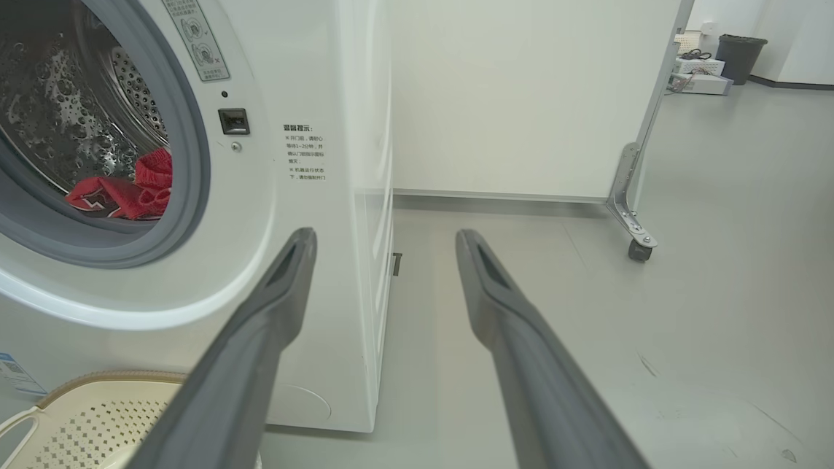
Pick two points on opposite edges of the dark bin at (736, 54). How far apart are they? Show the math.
Physical size: about 24.4 cm
Edges: (719, 45), (754, 64)
Size in the image = sqrt((754 - 719)^2 + (64 - 45)^2) = 40 px
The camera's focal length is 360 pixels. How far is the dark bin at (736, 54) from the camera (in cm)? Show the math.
Distance from the camera = focal length * physical size / size in the image = 360 * 24.4 / 40 = 219.6 cm
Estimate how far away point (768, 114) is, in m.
1.624
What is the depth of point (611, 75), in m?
0.732
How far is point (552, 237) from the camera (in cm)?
85.0
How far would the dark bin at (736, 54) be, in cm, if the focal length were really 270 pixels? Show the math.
Distance from the camera = focal length * physical size / size in the image = 270 * 24.4 / 40 = 164.7 cm
